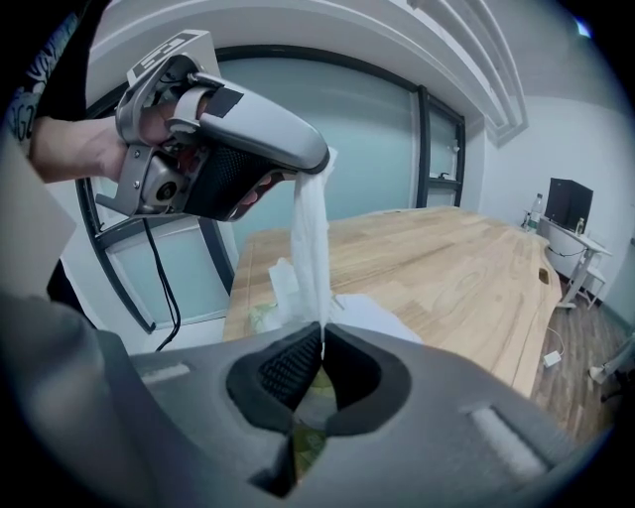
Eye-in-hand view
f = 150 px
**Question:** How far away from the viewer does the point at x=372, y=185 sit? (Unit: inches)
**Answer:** About 43.0 in.

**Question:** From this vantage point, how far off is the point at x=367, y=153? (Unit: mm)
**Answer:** About 968 mm from the camera.

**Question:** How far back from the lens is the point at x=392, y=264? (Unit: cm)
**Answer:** It's roughly 30.7 cm from the lens.

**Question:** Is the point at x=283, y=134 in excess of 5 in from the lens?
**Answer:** No.

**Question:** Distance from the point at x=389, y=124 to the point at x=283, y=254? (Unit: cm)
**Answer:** roughly 130.4 cm

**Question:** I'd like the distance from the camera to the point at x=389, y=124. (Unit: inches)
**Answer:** The depth is 36.2 in.

